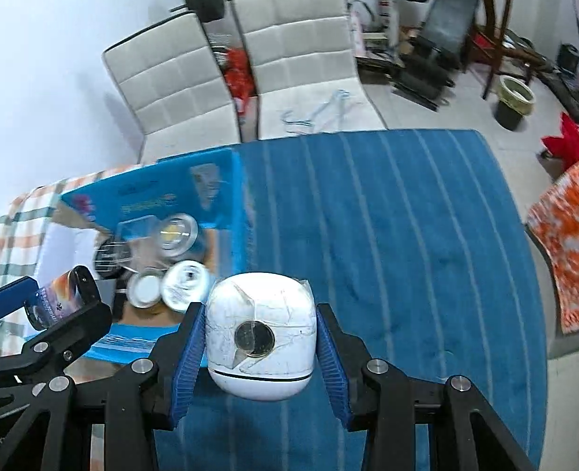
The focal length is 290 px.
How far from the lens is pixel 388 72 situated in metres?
1.538

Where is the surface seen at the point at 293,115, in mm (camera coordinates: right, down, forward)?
(19, -407, 927)

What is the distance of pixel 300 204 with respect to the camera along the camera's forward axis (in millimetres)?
414

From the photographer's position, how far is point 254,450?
0.275 m

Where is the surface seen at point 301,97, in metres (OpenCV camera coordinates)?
(0.053, -0.502, 0.968)

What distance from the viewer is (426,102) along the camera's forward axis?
4.678ft

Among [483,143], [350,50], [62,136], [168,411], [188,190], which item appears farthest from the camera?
[350,50]

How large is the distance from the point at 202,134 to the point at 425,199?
84.1 centimetres

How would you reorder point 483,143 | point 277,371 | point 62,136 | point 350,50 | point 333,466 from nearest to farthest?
point 277,371, point 333,466, point 483,143, point 62,136, point 350,50

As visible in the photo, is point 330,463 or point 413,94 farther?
point 413,94

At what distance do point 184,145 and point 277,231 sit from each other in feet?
2.459

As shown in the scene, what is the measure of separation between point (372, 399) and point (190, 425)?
0.331 m

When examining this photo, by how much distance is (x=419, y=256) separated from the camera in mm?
355

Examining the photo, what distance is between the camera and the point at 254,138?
1017mm

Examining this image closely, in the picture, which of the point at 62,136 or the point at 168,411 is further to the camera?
the point at 62,136

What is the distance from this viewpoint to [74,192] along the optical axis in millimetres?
365

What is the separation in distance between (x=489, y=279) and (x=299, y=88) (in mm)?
938

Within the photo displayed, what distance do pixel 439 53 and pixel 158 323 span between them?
1697 millimetres

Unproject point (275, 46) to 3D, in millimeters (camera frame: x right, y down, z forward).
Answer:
(-32, -667, 864)

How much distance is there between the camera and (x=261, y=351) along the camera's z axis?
10.4cm

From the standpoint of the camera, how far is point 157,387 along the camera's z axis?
0.068m

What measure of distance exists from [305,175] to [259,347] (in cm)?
35.8

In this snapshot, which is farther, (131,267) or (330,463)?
(131,267)
